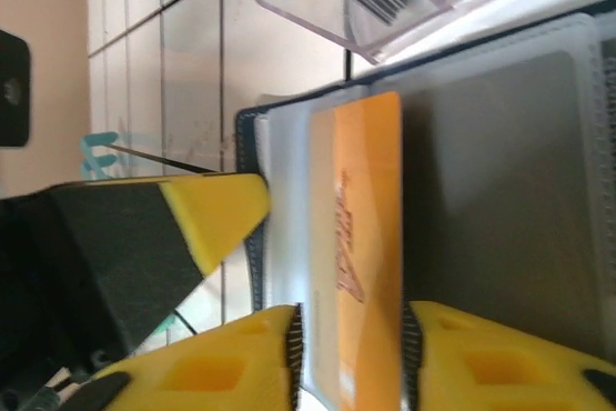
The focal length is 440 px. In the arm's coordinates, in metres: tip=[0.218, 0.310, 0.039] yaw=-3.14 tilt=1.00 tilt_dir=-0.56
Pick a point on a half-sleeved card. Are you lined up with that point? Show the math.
Half-sleeved card: at (356, 227)
Spot straight below the gripper: (382, 317)
Gap right in the image ≈ -0.010 m
Gap up in the image ≈ 0.019 m
Image right, in the arm's axes = (cos(yaw), sin(yaw)) = (cos(-3.14), sin(-3.14)) = (-1.000, -0.002)
Image up, in the arm's axes = (-sin(yaw), cos(yaw)) = (0.002, -1.000)
Move = gap right · image right + gap up · image up = -0.010 · (-1.000, -0.002) + 0.019 · (0.002, -1.000) = (0.010, -0.019) m
Goal = tip + move = (0.218, 0.310) + (0.010, -0.019) = (0.228, 0.291) m
Distance to move = √(0.010² + (-0.019)²) = 0.021 m
Lined up (within 0.02 m)? 0.021 ≥ 0.02, so no
